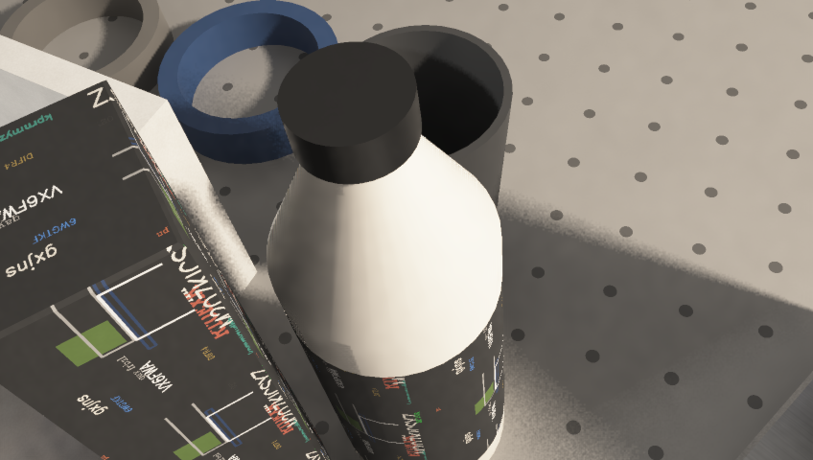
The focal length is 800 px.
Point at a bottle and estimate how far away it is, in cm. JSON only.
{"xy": [388, 263], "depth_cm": 19.0}
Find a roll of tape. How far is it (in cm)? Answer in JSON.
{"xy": [223, 43], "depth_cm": 45.3}
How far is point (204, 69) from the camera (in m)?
0.45
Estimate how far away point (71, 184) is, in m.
0.14
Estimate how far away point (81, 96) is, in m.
0.16
